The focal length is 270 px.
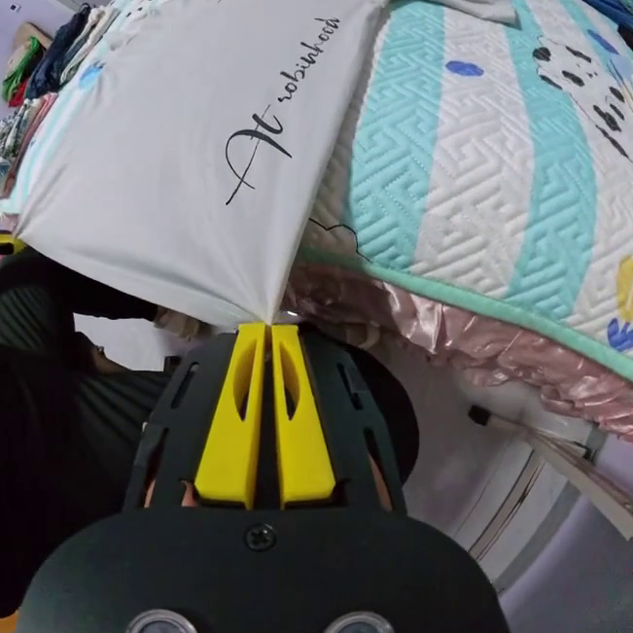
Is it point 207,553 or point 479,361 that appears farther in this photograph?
point 479,361

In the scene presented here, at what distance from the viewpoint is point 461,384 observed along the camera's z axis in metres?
0.69

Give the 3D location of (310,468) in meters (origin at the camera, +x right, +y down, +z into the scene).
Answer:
(0.000, 0.038, 0.062)

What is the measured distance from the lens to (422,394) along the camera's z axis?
2.381ft

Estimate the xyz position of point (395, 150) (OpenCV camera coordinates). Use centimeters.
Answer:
(6.8, -13.3, 19.7)

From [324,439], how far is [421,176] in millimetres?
204

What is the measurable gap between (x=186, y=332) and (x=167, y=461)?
0.89m

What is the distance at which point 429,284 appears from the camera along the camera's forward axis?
0.738 feet

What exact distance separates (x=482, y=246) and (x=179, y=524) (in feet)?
0.78

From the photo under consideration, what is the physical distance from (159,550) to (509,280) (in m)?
0.25

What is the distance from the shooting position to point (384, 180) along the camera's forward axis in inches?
7.98

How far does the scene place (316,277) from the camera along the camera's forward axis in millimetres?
312

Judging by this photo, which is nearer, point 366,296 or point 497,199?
point 497,199

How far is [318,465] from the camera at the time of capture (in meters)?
0.06

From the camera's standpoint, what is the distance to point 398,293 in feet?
0.89

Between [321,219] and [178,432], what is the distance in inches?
8.09

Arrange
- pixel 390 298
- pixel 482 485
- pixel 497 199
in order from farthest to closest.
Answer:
pixel 482 485 > pixel 390 298 > pixel 497 199

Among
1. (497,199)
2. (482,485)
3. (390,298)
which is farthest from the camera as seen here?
(482,485)

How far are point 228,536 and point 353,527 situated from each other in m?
0.03

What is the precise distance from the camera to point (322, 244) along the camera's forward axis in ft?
0.79

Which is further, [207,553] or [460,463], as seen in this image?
[460,463]

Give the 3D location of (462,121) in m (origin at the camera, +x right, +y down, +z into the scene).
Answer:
(0.129, -0.160, 0.180)

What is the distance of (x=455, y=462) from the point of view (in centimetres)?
68.3
